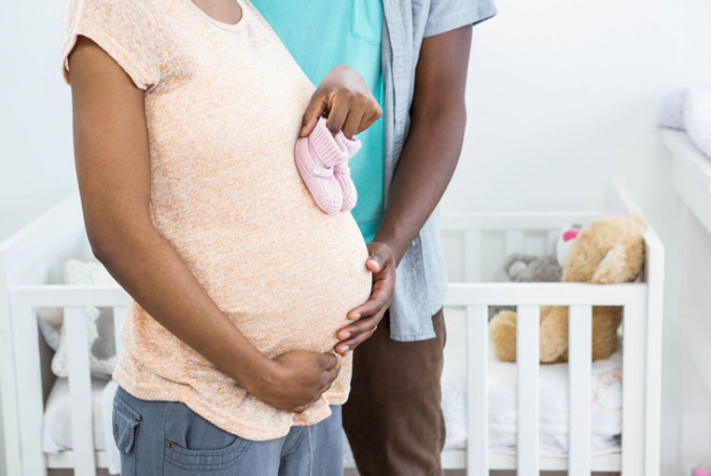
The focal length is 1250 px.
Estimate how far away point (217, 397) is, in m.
1.968
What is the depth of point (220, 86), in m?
1.895
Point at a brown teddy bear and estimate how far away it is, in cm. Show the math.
Location: (583, 265)
Edge pixels: (514, 360), (642, 219)
Apparent size = sqrt((642 - 514)^2 + (360 - 219)^2) = 190 px
Physical size: about 48.0 cm
Depth = focal length * physical size / apparent size = 1250 * 48.0 / 190 = 315.8 cm
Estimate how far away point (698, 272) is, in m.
3.538
